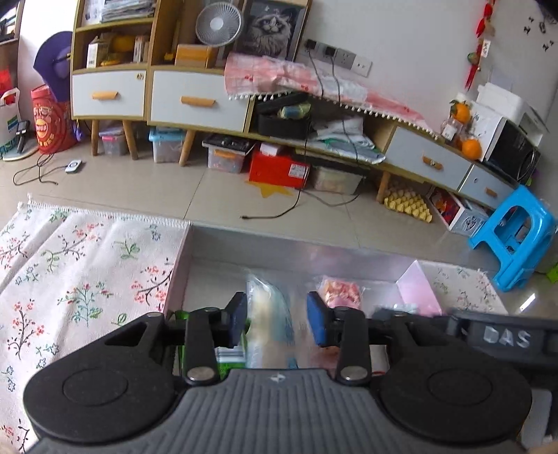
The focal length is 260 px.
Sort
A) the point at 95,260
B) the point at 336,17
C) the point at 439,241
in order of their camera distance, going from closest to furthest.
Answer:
the point at 95,260 → the point at 336,17 → the point at 439,241

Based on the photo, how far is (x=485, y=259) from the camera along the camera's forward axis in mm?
1019

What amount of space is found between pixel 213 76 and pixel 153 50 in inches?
9.68

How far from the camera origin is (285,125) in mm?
818

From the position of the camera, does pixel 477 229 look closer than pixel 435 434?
No

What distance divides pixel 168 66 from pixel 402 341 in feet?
3.034

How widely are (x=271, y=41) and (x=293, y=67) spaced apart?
0.212 m

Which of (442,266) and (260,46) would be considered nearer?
(442,266)

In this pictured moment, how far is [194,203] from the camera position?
81.1cm

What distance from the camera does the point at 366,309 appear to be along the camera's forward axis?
24.5 cm

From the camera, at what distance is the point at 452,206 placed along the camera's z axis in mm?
1106

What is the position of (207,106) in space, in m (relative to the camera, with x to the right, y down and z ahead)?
(-0.234, -0.440, 0.772)

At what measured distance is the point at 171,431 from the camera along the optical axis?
0.038 m

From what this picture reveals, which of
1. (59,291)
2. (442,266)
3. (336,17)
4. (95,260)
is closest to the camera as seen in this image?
(59,291)

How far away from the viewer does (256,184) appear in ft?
3.158

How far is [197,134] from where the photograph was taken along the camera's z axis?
0.914m

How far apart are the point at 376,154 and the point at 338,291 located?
803 millimetres

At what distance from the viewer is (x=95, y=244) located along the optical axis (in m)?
0.216

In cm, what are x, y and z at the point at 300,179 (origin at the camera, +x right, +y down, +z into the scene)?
(9.1, -22.0, 97.2)

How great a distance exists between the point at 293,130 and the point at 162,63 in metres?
0.542

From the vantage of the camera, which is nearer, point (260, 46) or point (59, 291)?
point (59, 291)

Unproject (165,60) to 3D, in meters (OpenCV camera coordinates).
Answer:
(-0.393, -0.625, 0.699)

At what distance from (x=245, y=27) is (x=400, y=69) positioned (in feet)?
2.259
